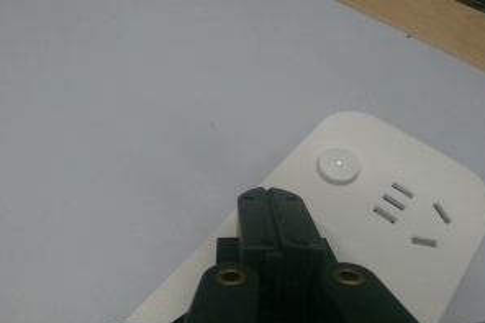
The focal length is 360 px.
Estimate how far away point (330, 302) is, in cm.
6.4
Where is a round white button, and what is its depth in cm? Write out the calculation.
Location: (338, 164)
Edges: (318, 166), (359, 166)
Span in the image = 359 - 318 = 41 px
Real span ~ 1.4 cm
Distance from the camera = focal length * real span / span in the image = 360 * 1.4 / 41 = 12.3 cm
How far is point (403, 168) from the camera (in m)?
0.126
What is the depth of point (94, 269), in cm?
13.9
